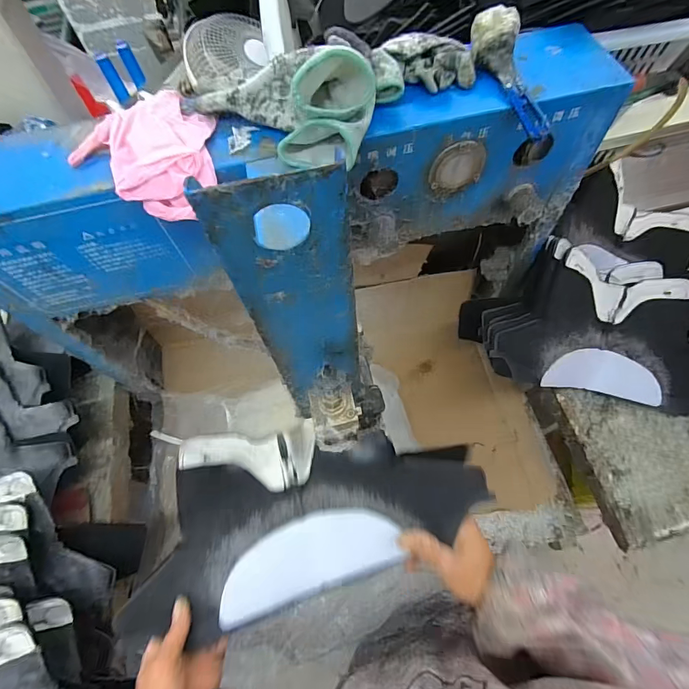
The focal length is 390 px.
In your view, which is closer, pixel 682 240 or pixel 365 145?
pixel 365 145

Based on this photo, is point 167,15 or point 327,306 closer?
point 327,306

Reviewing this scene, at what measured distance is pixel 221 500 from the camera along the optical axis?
426 millimetres

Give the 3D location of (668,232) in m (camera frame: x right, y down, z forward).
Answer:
(0.541, -0.188, 0.658)

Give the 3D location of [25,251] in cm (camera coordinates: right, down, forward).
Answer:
(-30.7, -8.9, 37.8)

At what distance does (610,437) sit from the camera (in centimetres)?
58.8

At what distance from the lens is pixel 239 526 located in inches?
16.16

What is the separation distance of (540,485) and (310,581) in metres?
0.42

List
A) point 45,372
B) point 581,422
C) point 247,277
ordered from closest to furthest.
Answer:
point 247,277, point 45,372, point 581,422

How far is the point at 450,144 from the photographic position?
37.6 cm

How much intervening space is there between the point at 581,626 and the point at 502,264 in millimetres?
462

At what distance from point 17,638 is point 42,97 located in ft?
2.96

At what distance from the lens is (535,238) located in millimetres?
534

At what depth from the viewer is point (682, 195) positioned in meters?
0.74

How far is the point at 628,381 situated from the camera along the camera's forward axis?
57.3 cm

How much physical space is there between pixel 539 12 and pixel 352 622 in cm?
78.3

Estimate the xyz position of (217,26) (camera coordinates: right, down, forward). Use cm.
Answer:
(-20.3, -50.8, 62.8)

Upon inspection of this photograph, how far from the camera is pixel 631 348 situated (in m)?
0.59

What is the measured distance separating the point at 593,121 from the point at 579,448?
1.445 ft

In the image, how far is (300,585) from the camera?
1.286 ft

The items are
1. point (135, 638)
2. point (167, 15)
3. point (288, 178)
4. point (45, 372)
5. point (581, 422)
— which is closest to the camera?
point (288, 178)

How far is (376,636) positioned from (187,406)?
0.47m

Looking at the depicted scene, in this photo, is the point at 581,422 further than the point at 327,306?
Yes
